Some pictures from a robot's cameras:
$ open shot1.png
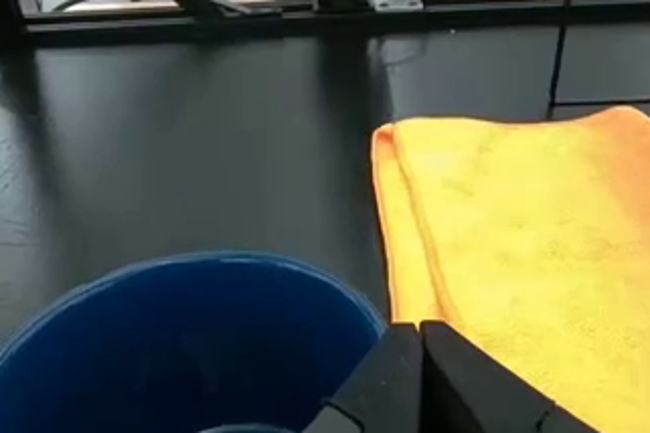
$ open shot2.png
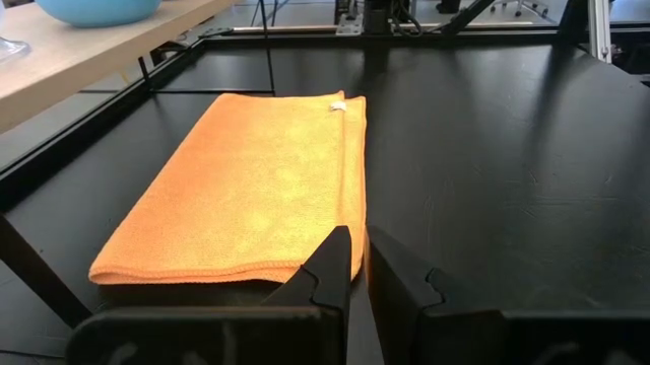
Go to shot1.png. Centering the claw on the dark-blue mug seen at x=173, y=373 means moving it 7.5cm to the left and 7.2cm down.
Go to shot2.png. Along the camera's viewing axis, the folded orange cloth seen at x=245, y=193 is 29.6cm out.
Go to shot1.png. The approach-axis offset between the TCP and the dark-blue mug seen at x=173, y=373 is 10.1cm.
